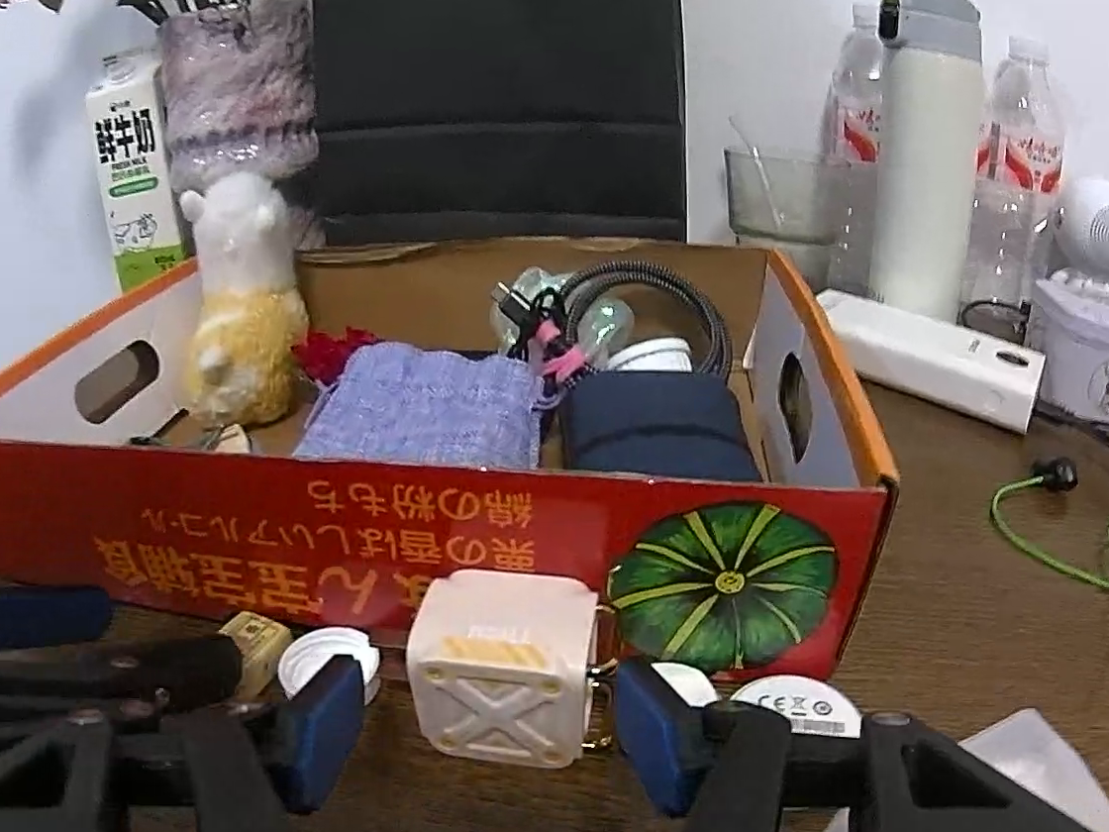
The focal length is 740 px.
A card covers exactly one half of the image, right or left. Which half must it be if the white flask is hidden?
A: right
B: left
Answer:
A
With scissors working up from the picture's bottom, which of the cream cube at pixel (499, 675) or the white flask do they reach first?
A: the cream cube
B: the white flask
Answer:
A
From the camera's own point of view, is the milk carton at pixel (133, 179) toward its right or left?
A: right
B: left
Answer:
B
